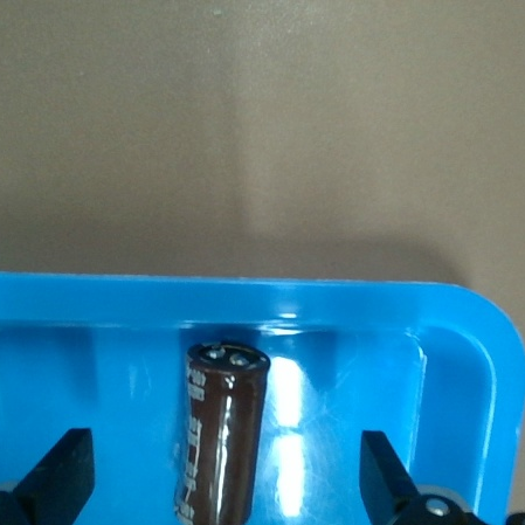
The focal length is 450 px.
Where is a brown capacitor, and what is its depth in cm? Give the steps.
Pixel: (225, 469)
Endpoints: (187, 436), (258, 442)
Apparent span = sqrt((258 - 187)**2 + (442 - 436)**2) = 71 px
Real span ~ 2.4 cm
Distance = focal length * real span / apparent span = 450 * 2.4 / 71 = 15.2 cm
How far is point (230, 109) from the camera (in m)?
0.159
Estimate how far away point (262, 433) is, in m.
0.181
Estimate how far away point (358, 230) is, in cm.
17.1
